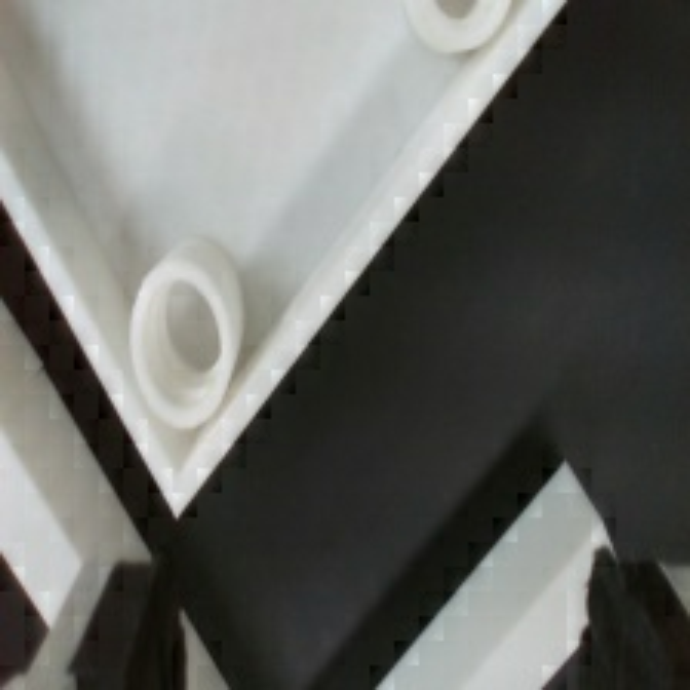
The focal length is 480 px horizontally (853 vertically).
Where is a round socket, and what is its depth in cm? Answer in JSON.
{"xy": [186, 324], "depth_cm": 18.8}
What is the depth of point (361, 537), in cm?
20.7
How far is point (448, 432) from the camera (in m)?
0.201
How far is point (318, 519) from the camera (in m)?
0.205
